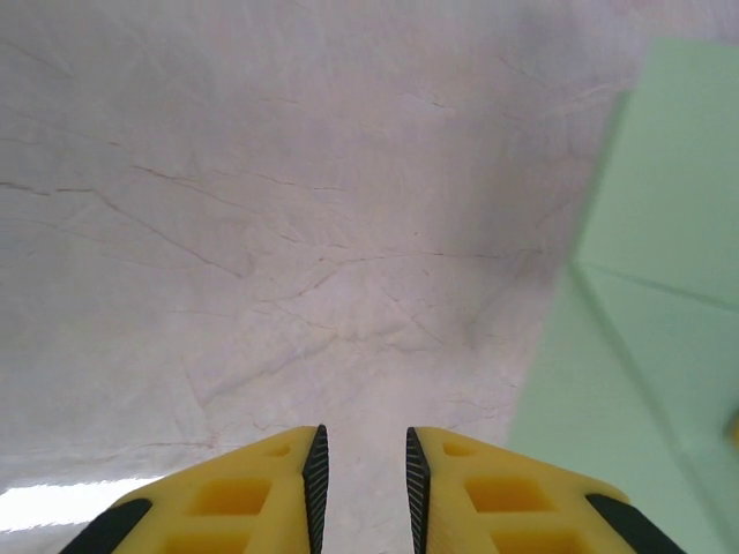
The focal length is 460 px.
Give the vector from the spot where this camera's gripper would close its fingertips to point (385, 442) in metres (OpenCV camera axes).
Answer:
(0.011, 0.049, 0.139)

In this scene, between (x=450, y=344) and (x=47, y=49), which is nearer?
(x=47, y=49)

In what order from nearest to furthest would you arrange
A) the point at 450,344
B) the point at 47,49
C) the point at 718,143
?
the point at 47,49
the point at 718,143
the point at 450,344

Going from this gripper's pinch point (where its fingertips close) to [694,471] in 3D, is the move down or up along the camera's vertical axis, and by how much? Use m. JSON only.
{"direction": "down", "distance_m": 0.039}

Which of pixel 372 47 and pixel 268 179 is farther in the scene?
pixel 372 47

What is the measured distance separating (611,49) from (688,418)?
0.309 meters

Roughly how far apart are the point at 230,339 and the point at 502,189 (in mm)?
190

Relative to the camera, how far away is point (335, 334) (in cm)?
21.0

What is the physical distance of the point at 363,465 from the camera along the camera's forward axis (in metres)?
0.224

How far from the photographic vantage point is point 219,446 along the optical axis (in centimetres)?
18.0

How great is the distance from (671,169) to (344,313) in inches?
5.93

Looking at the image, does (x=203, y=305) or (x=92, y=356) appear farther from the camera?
(x=203, y=305)

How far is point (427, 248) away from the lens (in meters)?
0.244

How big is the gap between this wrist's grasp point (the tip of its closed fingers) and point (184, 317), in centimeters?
10.4

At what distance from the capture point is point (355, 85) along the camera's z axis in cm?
21.1

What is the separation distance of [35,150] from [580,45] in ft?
1.142

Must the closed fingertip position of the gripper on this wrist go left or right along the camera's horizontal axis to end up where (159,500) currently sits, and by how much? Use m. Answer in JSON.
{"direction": "left", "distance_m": 0.029}

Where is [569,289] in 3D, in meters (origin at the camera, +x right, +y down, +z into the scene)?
(0.086, 0.004, 0.189)

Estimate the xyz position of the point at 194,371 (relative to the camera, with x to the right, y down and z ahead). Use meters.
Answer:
(-0.064, 0.035, 0.172)

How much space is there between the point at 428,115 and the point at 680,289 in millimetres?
143

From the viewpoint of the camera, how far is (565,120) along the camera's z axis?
12.64 inches

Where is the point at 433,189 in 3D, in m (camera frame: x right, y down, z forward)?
(0.038, -0.048, 0.245)

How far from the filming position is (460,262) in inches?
10.24

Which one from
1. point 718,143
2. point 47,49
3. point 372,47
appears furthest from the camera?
point 372,47

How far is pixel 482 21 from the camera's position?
0.263 meters

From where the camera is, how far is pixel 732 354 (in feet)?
0.570

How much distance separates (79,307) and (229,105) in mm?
92
